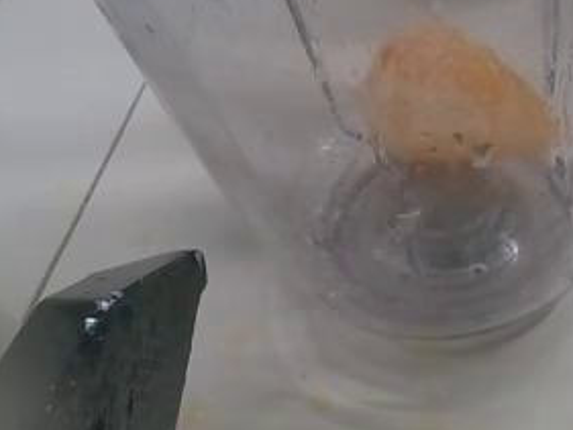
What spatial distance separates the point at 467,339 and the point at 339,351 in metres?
0.037

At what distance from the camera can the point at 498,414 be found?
0.204m

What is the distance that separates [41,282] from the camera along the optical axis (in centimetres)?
28.2

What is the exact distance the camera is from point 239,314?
0.818ft

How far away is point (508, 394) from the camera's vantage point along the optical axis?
0.678 ft

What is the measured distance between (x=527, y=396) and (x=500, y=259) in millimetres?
44

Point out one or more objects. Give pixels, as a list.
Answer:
- jar (361,27)
- segment (453,100)

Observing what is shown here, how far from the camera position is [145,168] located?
307 mm

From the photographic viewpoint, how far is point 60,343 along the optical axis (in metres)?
0.071

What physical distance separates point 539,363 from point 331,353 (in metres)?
0.058

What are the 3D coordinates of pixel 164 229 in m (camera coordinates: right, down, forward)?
(-0.041, 0.005, 0.283)

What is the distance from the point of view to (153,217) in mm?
288

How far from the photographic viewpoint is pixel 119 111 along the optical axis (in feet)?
1.102

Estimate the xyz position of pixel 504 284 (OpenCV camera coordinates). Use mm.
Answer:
(63, 20, 228)
